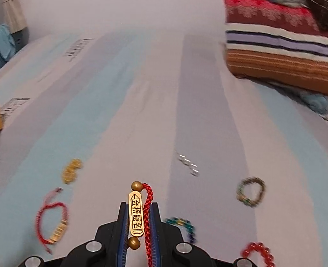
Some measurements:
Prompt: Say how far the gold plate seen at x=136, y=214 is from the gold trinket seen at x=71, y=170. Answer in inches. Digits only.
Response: 10.2

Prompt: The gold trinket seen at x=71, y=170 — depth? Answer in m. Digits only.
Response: 0.315

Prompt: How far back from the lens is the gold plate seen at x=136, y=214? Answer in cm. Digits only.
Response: 10.4

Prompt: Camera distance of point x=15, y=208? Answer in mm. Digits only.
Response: 243

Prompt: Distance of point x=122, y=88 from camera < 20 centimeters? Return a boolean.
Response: false

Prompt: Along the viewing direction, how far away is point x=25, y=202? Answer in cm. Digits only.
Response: 25.5

